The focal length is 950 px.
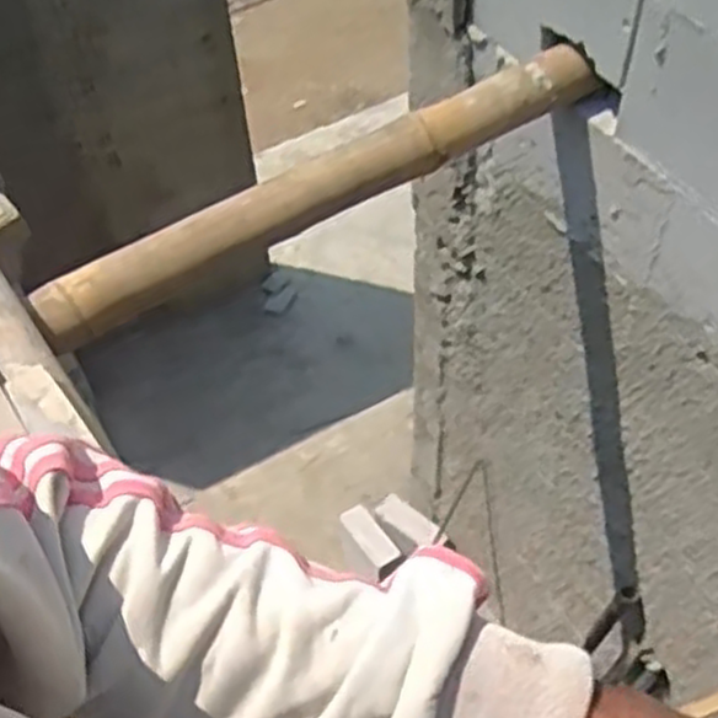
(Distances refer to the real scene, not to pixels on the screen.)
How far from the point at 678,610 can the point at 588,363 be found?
0.466 m

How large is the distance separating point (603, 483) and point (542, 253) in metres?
0.440

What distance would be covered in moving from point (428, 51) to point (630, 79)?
413mm

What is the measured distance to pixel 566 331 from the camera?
4.964 ft

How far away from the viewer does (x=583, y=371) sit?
153.6cm

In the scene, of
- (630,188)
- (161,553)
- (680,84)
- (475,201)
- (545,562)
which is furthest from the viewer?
(545,562)

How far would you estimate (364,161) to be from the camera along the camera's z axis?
1.100 metres

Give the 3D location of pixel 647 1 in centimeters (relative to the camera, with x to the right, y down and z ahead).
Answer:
(31.5, -39.0, 103.1)

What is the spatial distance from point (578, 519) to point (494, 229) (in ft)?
1.949

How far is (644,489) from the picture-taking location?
1527 mm

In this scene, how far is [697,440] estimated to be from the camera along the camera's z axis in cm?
134.8

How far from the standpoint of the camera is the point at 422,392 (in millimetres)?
2216

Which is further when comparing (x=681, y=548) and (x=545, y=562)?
(x=545, y=562)

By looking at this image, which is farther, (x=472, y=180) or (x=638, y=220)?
(x=472, y=180)

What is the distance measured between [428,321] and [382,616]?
63.72 inches

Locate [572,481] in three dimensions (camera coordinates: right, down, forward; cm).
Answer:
(38.6, 22.1, 173.8)

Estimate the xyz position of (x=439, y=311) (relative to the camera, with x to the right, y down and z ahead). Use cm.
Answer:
(15.9, -9.4, 187.7)

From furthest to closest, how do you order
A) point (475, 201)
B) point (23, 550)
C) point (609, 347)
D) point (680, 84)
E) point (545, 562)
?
point (545, 562) > point (475, 201) > point (609, 347) > point (680, 84) > point (23, 550)

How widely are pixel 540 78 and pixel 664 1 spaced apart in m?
0.181

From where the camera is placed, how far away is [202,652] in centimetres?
36.4

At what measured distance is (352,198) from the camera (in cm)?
110.3

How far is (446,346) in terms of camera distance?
1.947 metres

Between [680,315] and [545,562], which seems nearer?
[680,315]
